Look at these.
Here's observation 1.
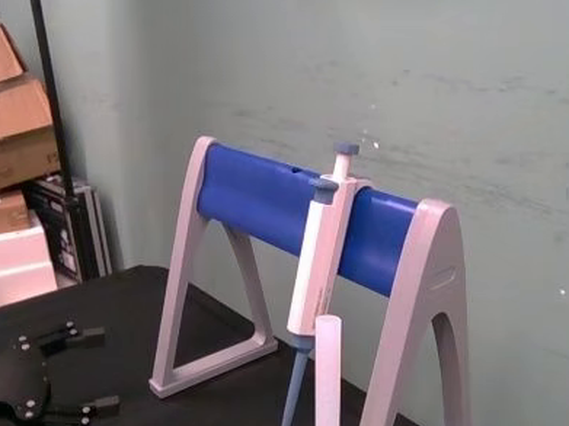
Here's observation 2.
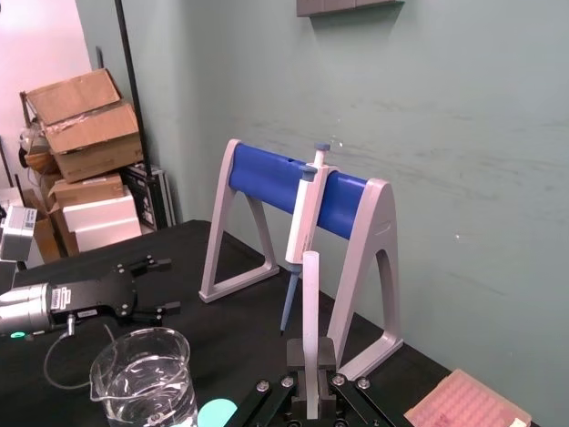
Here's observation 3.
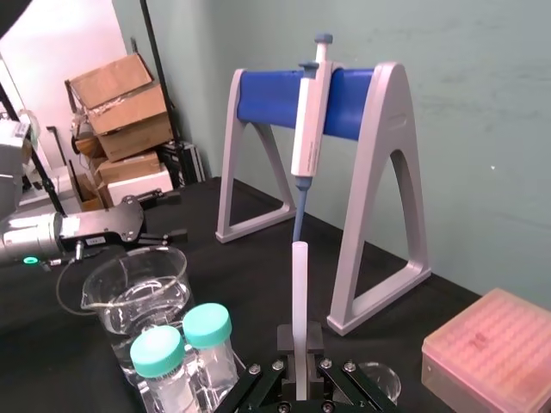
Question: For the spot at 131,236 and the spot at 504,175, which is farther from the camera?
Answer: spot at 504,175

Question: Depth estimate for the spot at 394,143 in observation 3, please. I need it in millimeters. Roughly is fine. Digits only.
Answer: 324

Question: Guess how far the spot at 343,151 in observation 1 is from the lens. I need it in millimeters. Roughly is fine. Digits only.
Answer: 406

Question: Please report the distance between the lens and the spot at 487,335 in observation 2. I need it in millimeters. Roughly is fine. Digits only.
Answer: 709

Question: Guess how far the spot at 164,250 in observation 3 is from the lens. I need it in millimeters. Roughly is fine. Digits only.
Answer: 352

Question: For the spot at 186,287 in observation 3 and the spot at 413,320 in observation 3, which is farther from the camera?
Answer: spot at 413,320 in observation 3

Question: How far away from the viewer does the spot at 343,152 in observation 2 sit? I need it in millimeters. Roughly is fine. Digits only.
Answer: 867

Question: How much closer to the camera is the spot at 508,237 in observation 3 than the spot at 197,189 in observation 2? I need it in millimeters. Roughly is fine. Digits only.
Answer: 939

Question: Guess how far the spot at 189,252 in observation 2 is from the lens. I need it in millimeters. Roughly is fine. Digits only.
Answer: 784

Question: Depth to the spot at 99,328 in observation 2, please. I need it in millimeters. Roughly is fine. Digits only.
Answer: 566

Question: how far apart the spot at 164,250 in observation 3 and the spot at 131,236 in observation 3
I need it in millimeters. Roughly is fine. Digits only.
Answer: 80

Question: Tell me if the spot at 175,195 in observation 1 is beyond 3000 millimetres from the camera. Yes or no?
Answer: no

